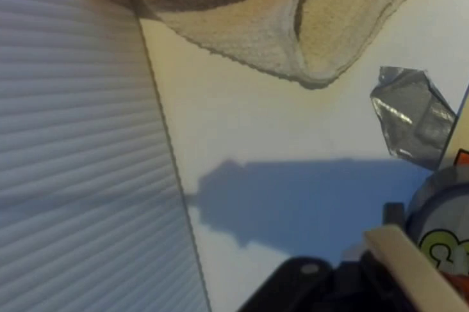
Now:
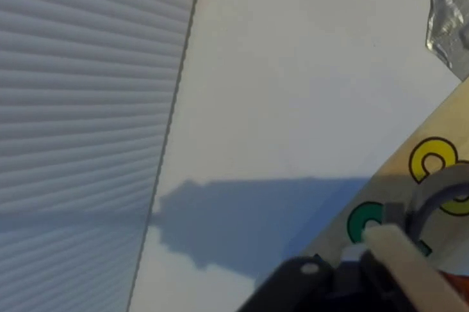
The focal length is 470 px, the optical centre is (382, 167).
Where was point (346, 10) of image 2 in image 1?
[310, 150]
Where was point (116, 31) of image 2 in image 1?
[133, 264]
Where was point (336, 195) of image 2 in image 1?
hidden
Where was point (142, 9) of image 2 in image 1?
[144, 231]
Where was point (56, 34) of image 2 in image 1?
[92, 305]
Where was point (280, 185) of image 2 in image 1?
out of view
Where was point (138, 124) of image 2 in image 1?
out of view
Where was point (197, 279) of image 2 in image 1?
out of view
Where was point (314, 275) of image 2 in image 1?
on the gripper
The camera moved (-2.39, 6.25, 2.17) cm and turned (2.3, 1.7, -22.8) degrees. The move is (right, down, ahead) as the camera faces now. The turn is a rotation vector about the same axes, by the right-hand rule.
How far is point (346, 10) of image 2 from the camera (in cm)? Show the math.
Match in image 1: (310, 150)
Lens distortion: small
Corrected for the turn = (310, 150) rotated by (-2.3, -1.7, 22.8) degrees = (305, 139)
Disparity in y = 139 - 10 = 129 px
Pixels from centre = 139 - 167 = -28 px
Depth = (focal length × move down - pixels from centre × move ahead) / disparity = (470 × 6.25 - (-28) × 2.17) / 129 = (2937.5 - (-60.76)) / 129 = 2998.26 / 129 = 23.2 cm
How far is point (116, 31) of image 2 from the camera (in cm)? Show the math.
Match in image 1: (133, 264)
Lens distortion: small
Corrected for the turn = (133, 264) rotated by (-2.3, -1.7, 22.8) degrees = (91, 176)
Disparity in y = 176 - 31 = 145 px
Pixels from centre = 176 - 167 = 9 px
Depth = (focal length × move down - pixels from centre × move ahead) / disparity = (470 × 6.25 - 9 × 2.17) / 145 = (2937.5 - 19.53) / 145 = 2917.97 / 145 = 20.1 cm
